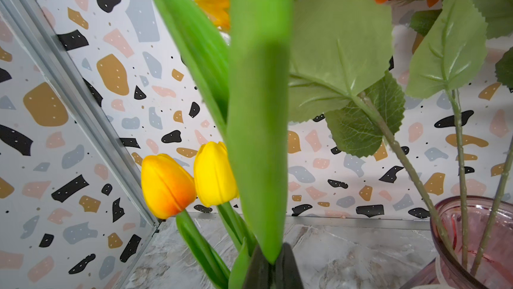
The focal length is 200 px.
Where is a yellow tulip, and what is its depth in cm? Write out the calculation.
Pixel: (168, 184)
Edges: (161, 154), (174, 214)
Size in pixels = sqrt((174 - 161)**2 + (214 - 154)**2) = 61 px
Real size ~ 4.1 cm
Depth = focal length * real size / size in pixels = 200 * 4.1 / 61 = 13.4 cm
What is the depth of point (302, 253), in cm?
38.5
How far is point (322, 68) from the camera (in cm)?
10.0
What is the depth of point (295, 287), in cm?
6.5
